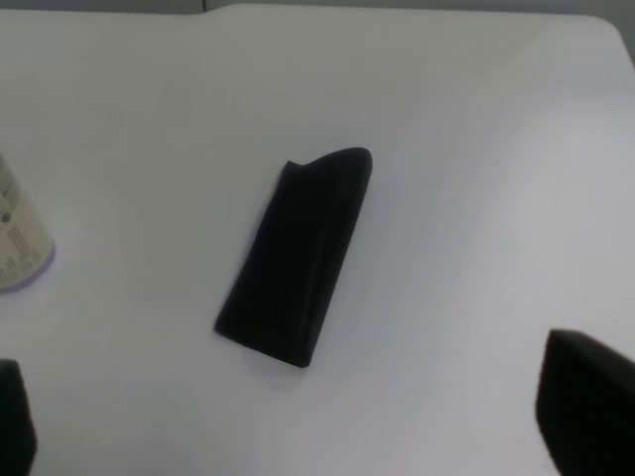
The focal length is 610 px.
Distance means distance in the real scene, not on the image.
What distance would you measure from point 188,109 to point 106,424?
0.269 m

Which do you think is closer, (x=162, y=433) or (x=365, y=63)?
(x=162, y=433)

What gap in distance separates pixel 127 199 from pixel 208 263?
88mm

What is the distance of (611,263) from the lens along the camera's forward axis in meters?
0.430

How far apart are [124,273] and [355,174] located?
0.577 ft

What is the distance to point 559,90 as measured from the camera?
52.9 centimetres

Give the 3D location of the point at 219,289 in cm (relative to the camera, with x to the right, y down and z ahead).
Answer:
(-7.1, 2.6, 41.5)

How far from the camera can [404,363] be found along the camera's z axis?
385 millimetres

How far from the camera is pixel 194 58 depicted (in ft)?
1.810

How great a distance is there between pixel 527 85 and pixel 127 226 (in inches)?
13.97

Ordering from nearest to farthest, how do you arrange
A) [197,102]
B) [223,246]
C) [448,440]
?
[448,440], [223,246], [197,102]

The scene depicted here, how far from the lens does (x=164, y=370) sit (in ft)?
1.253

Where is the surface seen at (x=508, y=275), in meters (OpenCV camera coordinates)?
(0.128, 0.017, 0.423)

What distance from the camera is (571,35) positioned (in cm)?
57.3

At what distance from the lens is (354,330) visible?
0.397m

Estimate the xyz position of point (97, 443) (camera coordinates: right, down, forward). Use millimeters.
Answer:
(-131, 112, 357)

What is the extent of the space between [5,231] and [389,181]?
265mm

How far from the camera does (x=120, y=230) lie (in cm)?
44.3

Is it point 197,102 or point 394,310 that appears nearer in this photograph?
point 394,310

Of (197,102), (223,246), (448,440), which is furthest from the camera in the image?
(197,102)

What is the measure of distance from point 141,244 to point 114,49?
0.734 ft

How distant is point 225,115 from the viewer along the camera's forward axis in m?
0.511

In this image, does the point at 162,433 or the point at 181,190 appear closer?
the point at 162,433
